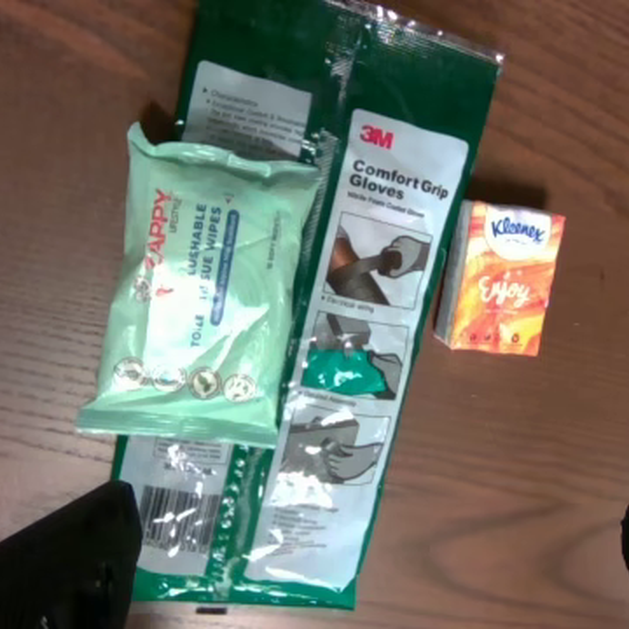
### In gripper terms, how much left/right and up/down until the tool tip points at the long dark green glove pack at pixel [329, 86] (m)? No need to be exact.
0.02 m to the left; 0.05 m up

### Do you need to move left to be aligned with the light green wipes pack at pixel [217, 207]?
yes

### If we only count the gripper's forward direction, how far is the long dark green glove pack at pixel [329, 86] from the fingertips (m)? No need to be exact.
0.20 m

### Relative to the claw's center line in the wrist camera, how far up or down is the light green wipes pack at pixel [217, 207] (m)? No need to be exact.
0.01 m up

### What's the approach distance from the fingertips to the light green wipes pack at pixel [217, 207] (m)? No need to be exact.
0.15 m

